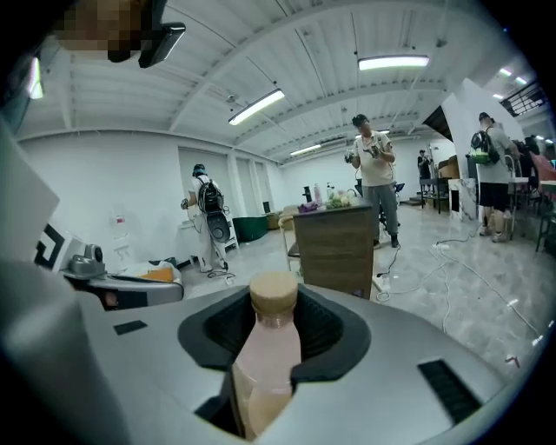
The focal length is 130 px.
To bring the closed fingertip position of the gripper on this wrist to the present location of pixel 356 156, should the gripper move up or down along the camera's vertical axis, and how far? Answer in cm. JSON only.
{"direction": "up", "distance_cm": 87.0}

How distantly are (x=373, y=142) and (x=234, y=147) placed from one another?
3.443 m

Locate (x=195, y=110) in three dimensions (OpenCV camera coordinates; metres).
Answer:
(-1.522, -2.042, 1.808)

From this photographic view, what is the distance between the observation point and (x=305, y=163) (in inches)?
192.28

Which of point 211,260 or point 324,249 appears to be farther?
point 211,260

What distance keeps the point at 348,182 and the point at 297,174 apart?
2020 millimetres

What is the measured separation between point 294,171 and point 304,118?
95.09 inches

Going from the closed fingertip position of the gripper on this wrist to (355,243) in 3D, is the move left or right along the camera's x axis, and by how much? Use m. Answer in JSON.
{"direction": "right", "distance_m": 0.473}

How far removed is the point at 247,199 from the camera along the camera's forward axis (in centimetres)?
423.4

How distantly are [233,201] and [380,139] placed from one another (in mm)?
3617

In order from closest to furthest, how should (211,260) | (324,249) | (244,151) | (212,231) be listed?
(324,249) < (212,231) < (211,260) < (244,151)

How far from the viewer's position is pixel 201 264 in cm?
198.0

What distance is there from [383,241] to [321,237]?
1.635 meters

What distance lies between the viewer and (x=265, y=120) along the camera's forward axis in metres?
2.755

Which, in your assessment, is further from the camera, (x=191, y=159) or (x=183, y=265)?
(x=191, y=159)

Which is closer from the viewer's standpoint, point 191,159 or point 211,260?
point 211,260

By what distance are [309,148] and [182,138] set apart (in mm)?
3889

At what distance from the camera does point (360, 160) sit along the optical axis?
1.423m

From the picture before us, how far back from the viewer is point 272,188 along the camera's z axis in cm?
503.9

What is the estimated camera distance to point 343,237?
0.715m

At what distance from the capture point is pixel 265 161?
489.4 cm

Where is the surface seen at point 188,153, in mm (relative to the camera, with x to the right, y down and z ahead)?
(-2074, -1569, 2600)

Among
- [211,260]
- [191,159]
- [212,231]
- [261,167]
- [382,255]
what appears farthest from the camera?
[261,167]

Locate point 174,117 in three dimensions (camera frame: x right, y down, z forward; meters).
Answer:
(-1.869, -1.865, 1.672)

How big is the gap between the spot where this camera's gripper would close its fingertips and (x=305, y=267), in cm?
83.0

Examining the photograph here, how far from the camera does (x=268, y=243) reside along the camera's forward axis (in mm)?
2807

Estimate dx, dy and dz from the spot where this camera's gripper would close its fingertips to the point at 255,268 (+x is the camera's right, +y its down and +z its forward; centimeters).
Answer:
(-27.8, 64.9, 168.5)
